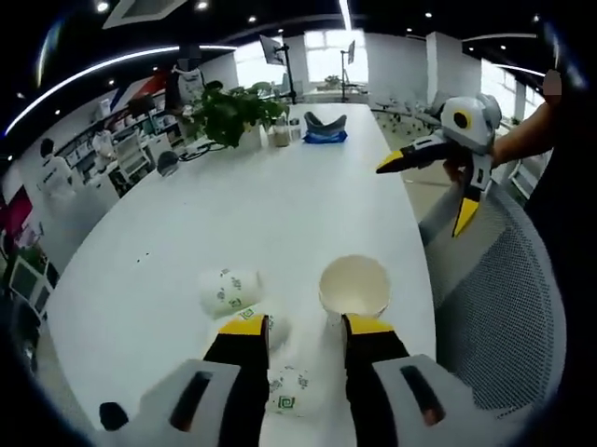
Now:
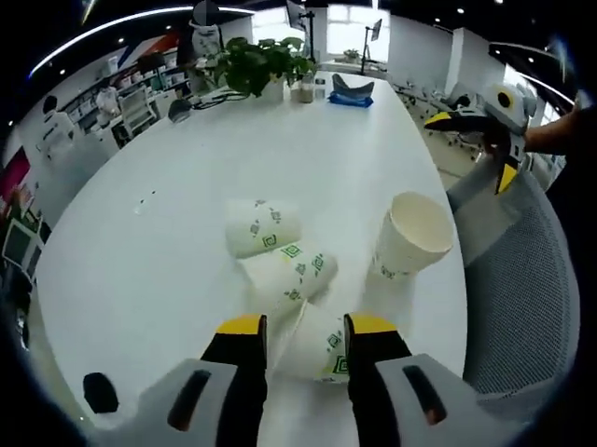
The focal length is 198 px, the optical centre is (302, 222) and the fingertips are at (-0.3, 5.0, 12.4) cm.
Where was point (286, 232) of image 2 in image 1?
[248, 296]
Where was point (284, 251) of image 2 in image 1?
[241, 315]
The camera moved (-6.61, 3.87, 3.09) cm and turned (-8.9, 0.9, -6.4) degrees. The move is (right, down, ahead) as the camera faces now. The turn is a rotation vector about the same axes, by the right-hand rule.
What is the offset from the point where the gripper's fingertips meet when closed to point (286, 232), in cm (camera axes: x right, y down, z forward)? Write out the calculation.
In image 1: (248, 296)
Lens distortion: too large to triangulate
Depth by eye ≈ 22.0 cm
Right of the camera = (x - centre x) × depth / focal length = (286 - 302) × 22.0 / 198 = -1.8 cm
Down from the camera = (y - centre y) × depth / focal length = (232 - 222) × 22.0 / 198 = 1.1 cm
Offset = (right, down, depth) - fingertips = (-1.8, 1.1, 22.0) - (-0.3, 5.0, 12.4) = (-1.5, -3.9, 9.6) cm
Would closing now pinch that exact spot? no
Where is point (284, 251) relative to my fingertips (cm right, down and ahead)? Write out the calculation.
In image 1: (241, 315)
Lens distortion: too large to triangulate
Depth by eye ≈ 18.3 cm
Right of the camera = (x - centre x) × depth / focal length = (284 - 302) × 18.3 / 198 = -1.7 cm
Down from the camera = (y - centre y) × depth / focal length = (251 - 222) × 18.3 / 198 = 2.7 cm
Offset = (right, down, depth) - fingertips = (-1.7, 2.7, 18.3) - (-0.3, 5.0, 12.4) = (-1.4, -2.3, 5.9) cm
Would closing now pinch that exact spot? no
